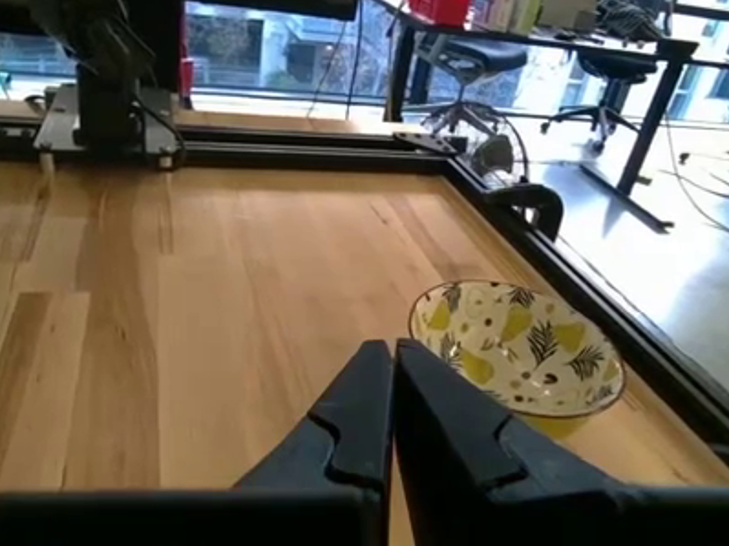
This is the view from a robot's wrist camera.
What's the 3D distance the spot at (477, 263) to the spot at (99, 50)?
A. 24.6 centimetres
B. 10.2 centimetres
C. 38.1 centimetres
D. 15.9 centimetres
C
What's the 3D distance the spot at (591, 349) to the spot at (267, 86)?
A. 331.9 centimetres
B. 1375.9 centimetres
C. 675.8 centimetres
A
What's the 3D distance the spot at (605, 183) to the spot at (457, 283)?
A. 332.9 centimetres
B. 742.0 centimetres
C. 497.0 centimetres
A
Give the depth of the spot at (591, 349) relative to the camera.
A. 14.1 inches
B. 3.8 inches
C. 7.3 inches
A
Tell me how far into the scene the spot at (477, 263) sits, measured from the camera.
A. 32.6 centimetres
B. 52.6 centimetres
B
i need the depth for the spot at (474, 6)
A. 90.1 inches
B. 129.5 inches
A
